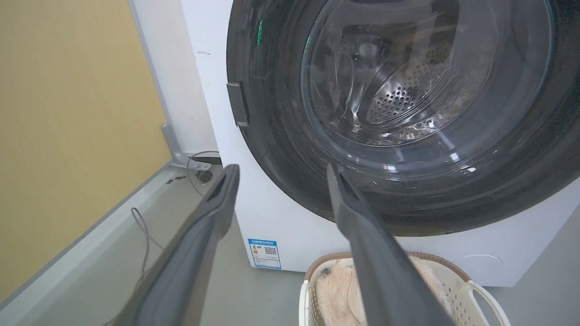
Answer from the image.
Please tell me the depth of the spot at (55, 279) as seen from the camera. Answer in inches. 24.0 inches
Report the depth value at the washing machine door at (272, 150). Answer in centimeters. 34.7 centimeters
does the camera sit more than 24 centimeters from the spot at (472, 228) Yes
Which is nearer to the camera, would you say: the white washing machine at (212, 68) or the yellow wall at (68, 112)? The white washing machine
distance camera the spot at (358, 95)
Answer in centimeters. 35.3 centimeters
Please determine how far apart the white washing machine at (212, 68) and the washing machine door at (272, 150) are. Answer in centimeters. 14.8 centimeters
